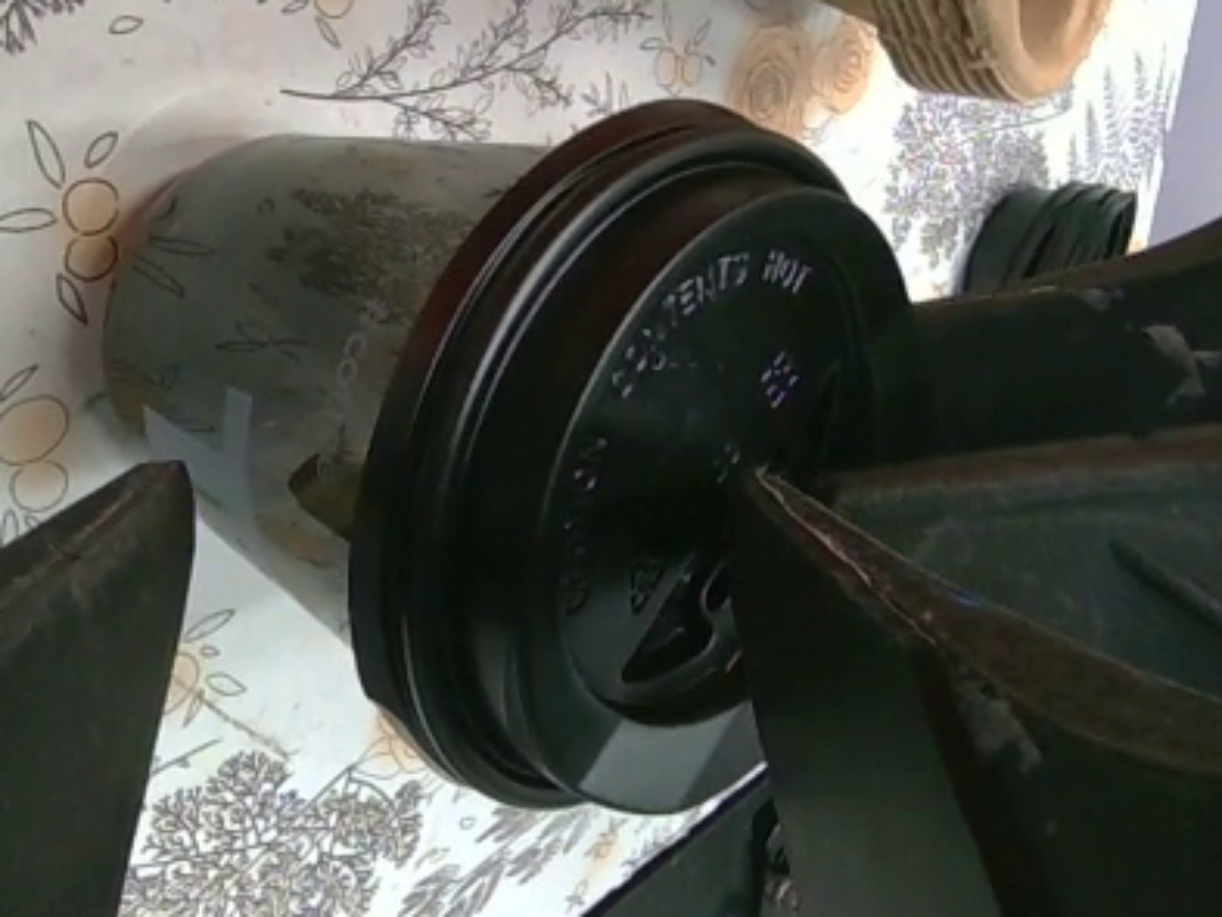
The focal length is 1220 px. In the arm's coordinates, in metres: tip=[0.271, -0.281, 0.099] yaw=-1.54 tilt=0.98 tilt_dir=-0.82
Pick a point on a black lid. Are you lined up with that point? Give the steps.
Black lid: pixel (676, 309)
Where the gripper would land if it went straight down: (459, 497)
Offset right in the picture ~ 0.007 m
Offset up in the picture ~ 0.027 m
Picture right, in the arm's axes = (cos(yaw), sin(yaw)) = (cos(-1.54), sin(-1.54)) = (0.031, -1.000)
Picture up, in the arm's axes = (-sin(yaw), cos(yaw)) = (1.000, 0.031)
Move = offset right * picture right + offset up * picture up = 0.007 * (0.031, -1.000) + 0.027 * (1.000, 0.031) = (0.027, -0.006) m
New position = tip + move = (0.271, -0.281) + (0.027, -0.006) = (0.298, -0.287) m
Distance to move = sqrt(0.027**2 + (-0.006)**2) = 0.028 m
Lined up (within 0.02 m)? 0.028 >= 0.02, so no
